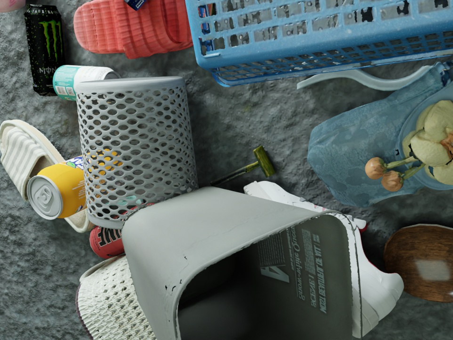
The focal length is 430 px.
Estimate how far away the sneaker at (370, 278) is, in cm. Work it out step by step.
Edge pixels: (254, 181), (368, 333)
Physical size parallel to the image plane ~ 24.3 cm
Size in the image = sqrt((368 - 254)**2 + (333 - 181)**2) = 190 px
Depth = focal length * physical size / size in the image = 430 * 24.3 / 190 = 55.0 cm
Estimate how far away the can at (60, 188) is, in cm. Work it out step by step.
Edge pixels: (56, 163), (56, 218)
Physical size parallel to the image plane ~ 8.6 cm
Size in the image = 218 - 163 = 55 px
Depth = focal length * physical size / size in the image = 430 * 8.6 / 55 = 67.2 cm
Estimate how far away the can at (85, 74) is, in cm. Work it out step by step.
Edge pixels: (54, 74), (120, 77)
Physical size parallel to the image plane ~ 10.2 cm
Size in the image = sqrt((120 - 54)**2 + (77 - 74)**2) = 66 px
Depth = focal length * physical size / size in the image = 430 * 10.2 / 66 = 66.5 cm
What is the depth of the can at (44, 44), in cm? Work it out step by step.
Edge pixels: (40, 4), (52, 96)
Physical size parallel to the image plane ~ 14.6 cm
Size in the image = sqrt((52 - 40)**2 + (96 - 4)**2) = 93 px
Depth = focal length * physical size / size in the image = 430 * 14.6 / 93 = 67.5 cm
